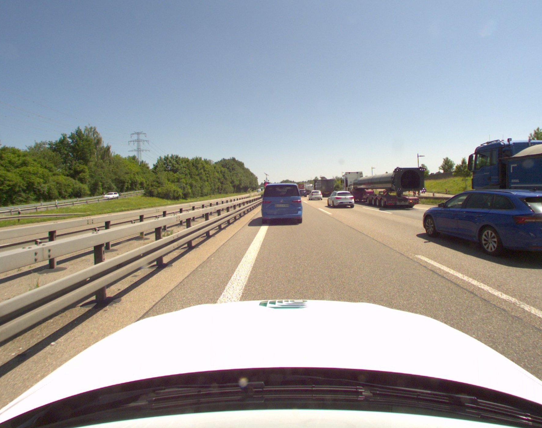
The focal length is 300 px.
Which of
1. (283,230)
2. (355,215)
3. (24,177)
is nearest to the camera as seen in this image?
(283,230)

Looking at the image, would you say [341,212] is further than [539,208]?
Yes

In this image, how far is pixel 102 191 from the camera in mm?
76097

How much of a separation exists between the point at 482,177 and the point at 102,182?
254ft

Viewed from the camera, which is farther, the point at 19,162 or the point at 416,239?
the point at 19,162

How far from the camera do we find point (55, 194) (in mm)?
55465

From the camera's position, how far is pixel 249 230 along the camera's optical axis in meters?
11.8

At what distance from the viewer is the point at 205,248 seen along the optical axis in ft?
26.5

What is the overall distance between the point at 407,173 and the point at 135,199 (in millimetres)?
57040

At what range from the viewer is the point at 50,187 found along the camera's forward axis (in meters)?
54.2

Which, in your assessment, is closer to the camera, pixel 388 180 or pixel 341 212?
pixel 341 212

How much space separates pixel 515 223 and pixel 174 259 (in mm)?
7236

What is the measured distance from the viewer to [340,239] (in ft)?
29.3

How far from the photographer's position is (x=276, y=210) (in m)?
12.9

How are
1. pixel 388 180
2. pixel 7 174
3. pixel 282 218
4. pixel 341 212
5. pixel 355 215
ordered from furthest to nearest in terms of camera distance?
pixel 7 174 → pixel 388 180 → pixel 341 212 → pixel 355 215 → pixel 282 218

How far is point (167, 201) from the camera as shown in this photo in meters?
67.2

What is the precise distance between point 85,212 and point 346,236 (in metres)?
39.9

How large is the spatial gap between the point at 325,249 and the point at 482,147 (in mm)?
9077

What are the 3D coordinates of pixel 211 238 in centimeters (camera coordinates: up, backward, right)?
(-77, -995, -194)

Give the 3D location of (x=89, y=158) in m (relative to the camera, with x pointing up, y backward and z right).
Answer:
(13.25, -70.90, -43.13)

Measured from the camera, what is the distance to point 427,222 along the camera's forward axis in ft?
30.4

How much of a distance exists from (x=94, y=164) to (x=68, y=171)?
9474 mm

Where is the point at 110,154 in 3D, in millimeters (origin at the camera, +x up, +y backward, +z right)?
(16079, -79916, -43131)
